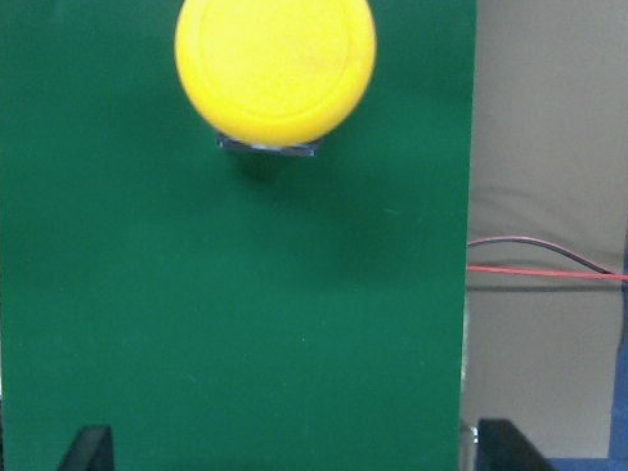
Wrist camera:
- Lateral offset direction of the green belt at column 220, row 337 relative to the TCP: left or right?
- Going by the photo, left.
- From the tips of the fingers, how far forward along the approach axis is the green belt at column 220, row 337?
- Looks like 1.3 in.
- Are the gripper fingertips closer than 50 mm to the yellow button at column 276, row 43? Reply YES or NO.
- NO
